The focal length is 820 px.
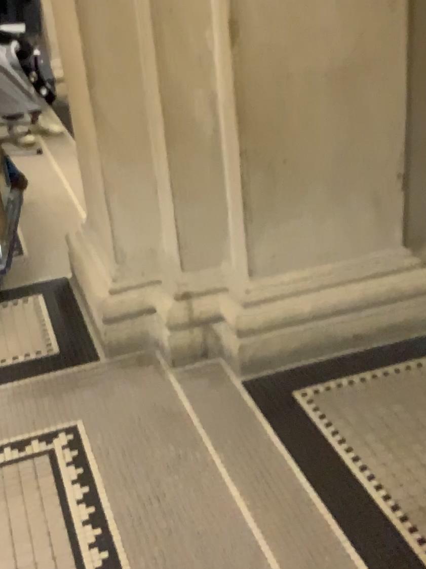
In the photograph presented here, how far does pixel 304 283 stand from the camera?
2.60 metres

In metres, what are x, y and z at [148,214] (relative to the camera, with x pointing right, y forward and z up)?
(-0.21, 2.64, 0.23)

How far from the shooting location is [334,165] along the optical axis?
2.50 metres

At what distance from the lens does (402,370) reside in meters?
2.55

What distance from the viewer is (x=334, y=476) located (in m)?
2.14

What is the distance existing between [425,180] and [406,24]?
1.96 ft

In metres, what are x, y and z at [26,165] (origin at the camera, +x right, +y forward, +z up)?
(-0.88, 3.81, 0.56)

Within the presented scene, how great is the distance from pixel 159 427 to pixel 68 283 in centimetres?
108

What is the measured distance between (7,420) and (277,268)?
3.15 ft

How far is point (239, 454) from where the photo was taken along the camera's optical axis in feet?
7.42

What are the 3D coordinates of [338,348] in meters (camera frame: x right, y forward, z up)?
(0.40, 2.66, -0.20)

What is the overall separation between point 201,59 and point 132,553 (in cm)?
136

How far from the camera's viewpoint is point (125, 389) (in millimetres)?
2587

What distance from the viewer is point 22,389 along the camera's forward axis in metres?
2.63

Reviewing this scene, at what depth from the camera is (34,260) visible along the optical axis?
3.53 meters

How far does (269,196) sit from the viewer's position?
2.48 m
